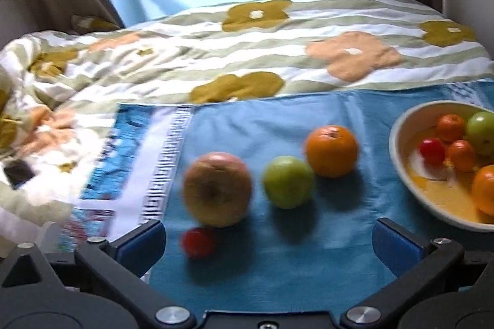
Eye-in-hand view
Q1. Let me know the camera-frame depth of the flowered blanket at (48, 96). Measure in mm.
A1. Judging by eye, the flowered blanket at (48, 96) is 932 mm from the camera.

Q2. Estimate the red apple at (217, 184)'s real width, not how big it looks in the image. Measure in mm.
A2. The width of the red apple at (217, 184) is 65 mm.

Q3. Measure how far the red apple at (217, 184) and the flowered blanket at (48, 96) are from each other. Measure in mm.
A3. The flowered blanket at (48, 96) lies at a distance from the red apple at (217, 184) of about 989 mm.

